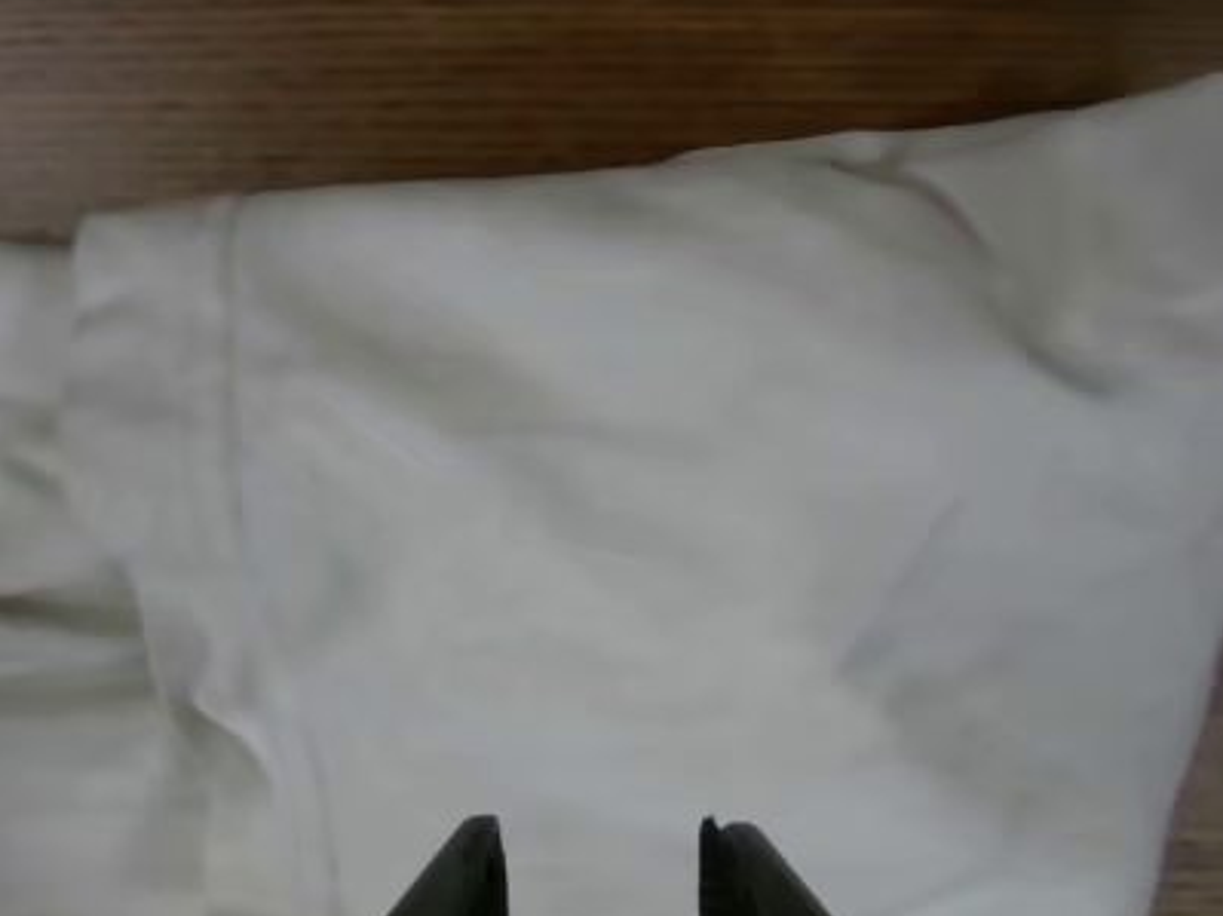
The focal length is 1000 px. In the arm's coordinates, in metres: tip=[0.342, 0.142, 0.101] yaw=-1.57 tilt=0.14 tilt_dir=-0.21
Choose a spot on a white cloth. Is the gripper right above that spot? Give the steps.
White cloth: pixel (412, 427)
Where the gripper would land: (611, 512)
Offset right in the picture ≈ -0.037 m
Offset up in the picture ≈ 0.021 m
Picture right, in the arm's axes = (cos(yaw), sin(yaw)) = (cos(-1.57), sin(-1.57)) = (0.001, -1.000)
Picture up, in the arm's axes = (-sin(yaw), cos(yaw)) = (1.000, 0.001)
Move = offset right × picture right + offset up × picture up = -0.037 × (0.001, -1.000) + 0.021 × (1.000, 0.001) = (0.021, 0.037) m
New position = tip + move = (0.342, 0.142) + (0.021, 0.037) = (0.363, 0.179) m
Length of the move = √(0.021² + 0.037²) = 0.043 m
Lined up (within 0.02 m)? 0.043 ≥ 0.02, so no
